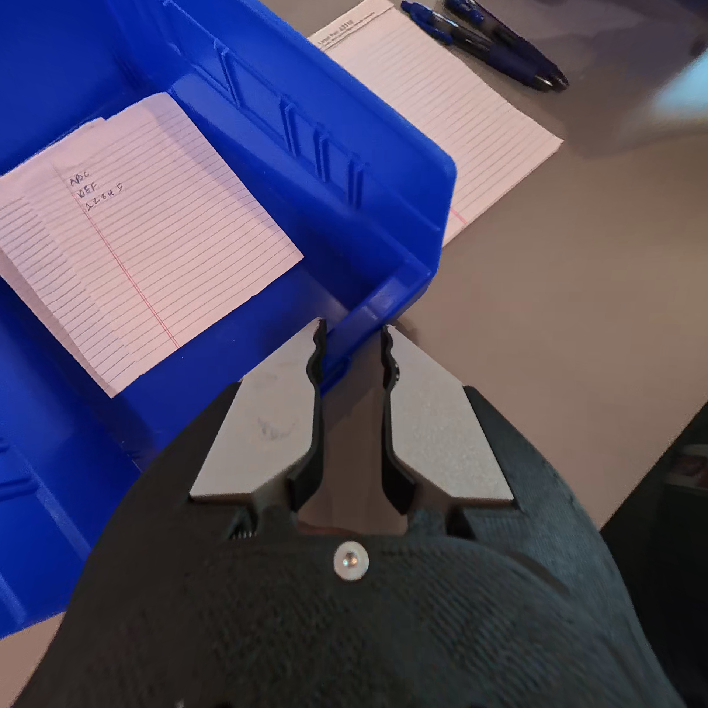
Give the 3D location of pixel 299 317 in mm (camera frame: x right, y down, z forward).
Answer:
(-35, -24, 193)

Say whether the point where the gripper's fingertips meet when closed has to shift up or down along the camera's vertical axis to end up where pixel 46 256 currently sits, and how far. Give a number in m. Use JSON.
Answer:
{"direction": "up", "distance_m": 0.052}

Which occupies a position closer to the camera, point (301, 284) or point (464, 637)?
point (464, 637)

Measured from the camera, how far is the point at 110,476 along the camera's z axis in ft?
0.53

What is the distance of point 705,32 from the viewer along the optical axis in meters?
0.25

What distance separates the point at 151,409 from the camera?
0.18 m

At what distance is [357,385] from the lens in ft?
0.62

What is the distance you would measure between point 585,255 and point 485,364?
0.354 feet

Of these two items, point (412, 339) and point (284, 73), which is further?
point (412, 339)

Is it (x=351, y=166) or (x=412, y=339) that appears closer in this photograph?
(x=351, y=166)

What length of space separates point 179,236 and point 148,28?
116mm

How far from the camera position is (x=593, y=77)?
0.24m

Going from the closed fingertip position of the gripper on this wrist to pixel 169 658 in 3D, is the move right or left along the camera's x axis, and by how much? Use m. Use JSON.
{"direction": "left", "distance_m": 0.024}

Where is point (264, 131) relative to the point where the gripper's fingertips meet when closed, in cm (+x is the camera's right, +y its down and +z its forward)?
(-4.9, -10.8, 1.1)

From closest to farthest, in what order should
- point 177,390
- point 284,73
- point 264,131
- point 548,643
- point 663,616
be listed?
point 548,643 → point 284,73 → point 264,131 → point 177,390 → point 663,616

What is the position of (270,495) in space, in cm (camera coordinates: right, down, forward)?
(-1.8, 3.1, 6.5)

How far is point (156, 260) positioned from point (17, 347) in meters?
0.09

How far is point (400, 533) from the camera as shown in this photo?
17.1 cm

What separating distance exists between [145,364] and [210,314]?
0.166 feet

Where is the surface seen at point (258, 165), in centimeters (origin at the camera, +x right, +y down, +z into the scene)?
(-6.2, -12.3, 19.3)

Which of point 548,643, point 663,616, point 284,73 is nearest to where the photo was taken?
point 548,643

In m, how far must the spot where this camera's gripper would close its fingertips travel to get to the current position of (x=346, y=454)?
0.08

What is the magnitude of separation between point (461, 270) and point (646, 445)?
0.15 meters

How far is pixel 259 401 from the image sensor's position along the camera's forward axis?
8.8 cm

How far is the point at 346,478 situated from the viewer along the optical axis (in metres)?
0.18

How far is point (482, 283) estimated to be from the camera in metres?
0.20

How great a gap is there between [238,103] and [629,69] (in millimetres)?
309
